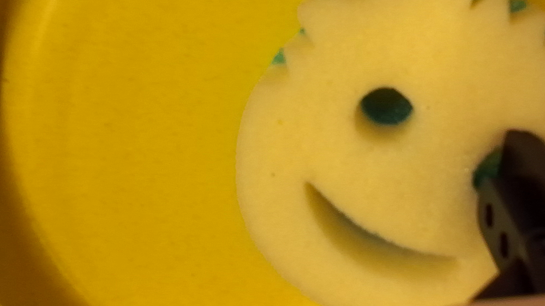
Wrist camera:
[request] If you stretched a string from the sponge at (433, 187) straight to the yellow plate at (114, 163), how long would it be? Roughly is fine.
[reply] I'd say 110 millimetres.
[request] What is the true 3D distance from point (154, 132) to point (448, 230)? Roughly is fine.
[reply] It's about 101 millimetres.
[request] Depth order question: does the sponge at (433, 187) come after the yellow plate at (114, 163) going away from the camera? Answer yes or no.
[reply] No
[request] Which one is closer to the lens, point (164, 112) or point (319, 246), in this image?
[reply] Going with point (319, 246).
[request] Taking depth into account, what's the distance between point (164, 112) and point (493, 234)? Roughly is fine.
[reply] 112 millimetres or so.
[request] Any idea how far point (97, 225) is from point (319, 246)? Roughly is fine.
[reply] Approximately 94 millimetres.
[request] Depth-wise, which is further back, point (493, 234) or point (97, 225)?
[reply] Point (97, 225), by depth.
